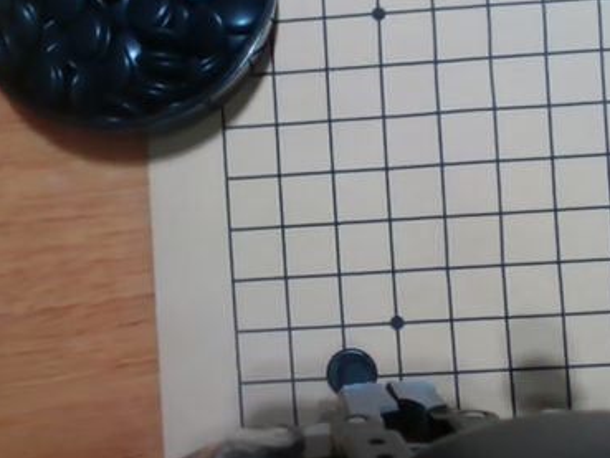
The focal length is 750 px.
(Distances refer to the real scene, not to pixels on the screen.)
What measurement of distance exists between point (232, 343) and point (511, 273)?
12.6 cm

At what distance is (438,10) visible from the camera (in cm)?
33.3

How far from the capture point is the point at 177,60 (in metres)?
0.292

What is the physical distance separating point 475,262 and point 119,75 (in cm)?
17.0

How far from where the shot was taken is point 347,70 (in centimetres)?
33.2

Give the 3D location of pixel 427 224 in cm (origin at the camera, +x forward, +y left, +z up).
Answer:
(33.2, -5.3, 0.2)

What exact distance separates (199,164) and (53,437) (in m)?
0.138

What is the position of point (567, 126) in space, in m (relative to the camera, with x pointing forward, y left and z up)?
(0.333, -0.113, 0.044)

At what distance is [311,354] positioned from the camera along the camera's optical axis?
330 mm

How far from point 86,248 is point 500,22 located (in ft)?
0.680

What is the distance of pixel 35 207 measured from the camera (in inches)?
12.96

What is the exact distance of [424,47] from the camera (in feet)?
1.091

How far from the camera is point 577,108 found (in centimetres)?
33.3

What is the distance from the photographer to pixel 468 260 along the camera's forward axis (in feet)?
1.088
